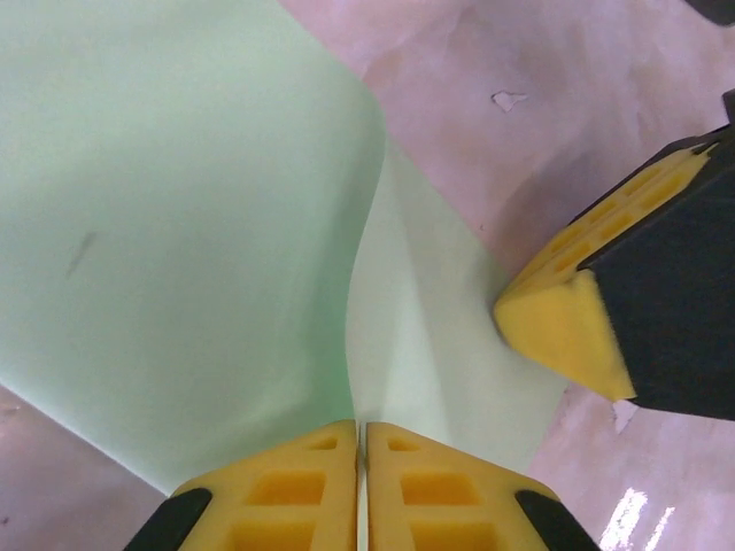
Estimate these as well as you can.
Is it the case that the point at (x=594, y=176) is closer to the camera than the paper located at (x=172, y=230)?

No.

Find the depth of the point at (x=337, y=347).

~11.0 cm.

The point at (x=337, y=347) to the paper located at (x=172, y=230), how far?

~4.6 cm.

From the camera, how far is the point at (x=461, y=494)?

~7.1 cm.

Estimate depth: the point at (x=652, y=178).

~11.4 cm.

Let me check the distance from the point at (x=144, y=369) to the point at (x=594, y=176).

~15.8 cm.

Which is further into the scene, the point at (x=144, y=369) or the point at (x=629, y=515)?

The point at (x=629, y=515).

the depth at the point at (x=107, y=171)?

~8.9 cm.

